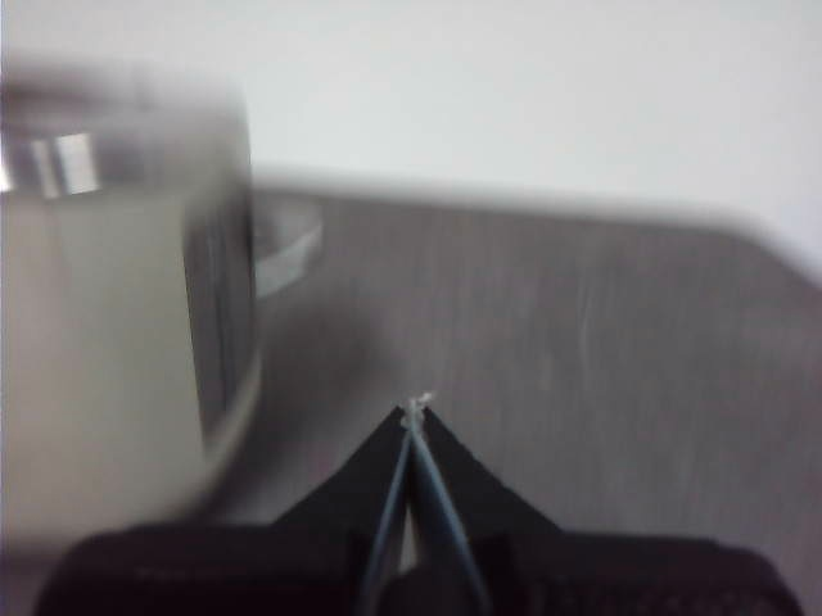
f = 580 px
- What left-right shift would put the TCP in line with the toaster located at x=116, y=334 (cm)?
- left: 10.0 cm
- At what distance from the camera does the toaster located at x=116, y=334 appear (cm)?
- 19.1 cm
